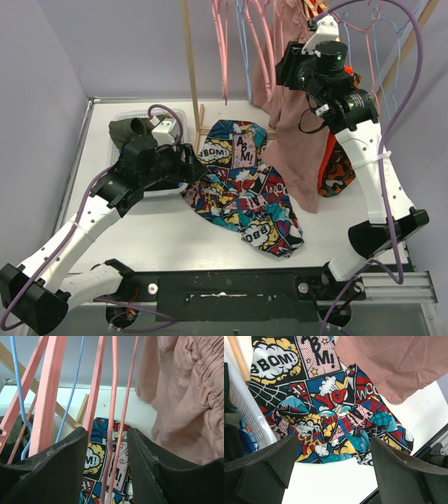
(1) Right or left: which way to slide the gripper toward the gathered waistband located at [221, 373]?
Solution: right
